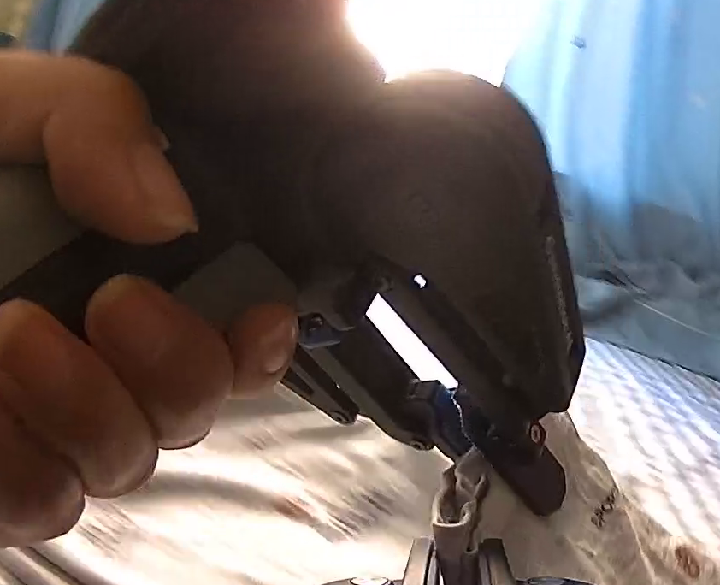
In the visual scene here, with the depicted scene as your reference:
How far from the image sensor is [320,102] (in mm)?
124

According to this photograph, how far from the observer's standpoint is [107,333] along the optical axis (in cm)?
10.8

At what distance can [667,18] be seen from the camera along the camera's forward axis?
4.414ft

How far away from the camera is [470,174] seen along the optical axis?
12.4 centimetres

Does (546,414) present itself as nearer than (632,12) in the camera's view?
Yes

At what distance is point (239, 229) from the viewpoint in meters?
0.129

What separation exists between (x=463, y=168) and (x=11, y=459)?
0.101 metres

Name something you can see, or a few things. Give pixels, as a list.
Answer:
- pants (587, 496)

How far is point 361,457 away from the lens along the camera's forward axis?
34.6 cm

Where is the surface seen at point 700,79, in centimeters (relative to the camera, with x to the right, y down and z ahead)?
(78.9, -54.9, 133.0)

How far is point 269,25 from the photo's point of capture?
115 millimetres

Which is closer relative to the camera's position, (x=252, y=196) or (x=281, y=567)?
(x=252, y=196)

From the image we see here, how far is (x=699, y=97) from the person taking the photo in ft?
4.385

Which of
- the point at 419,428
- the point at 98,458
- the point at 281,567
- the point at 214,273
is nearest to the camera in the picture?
the point at 98,458

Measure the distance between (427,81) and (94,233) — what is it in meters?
0.070

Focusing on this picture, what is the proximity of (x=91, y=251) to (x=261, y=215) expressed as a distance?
0.116 ft

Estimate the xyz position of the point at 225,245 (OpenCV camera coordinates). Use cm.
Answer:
(-2.7, -1.0, 12.8)

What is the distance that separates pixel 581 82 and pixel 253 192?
4.866ft
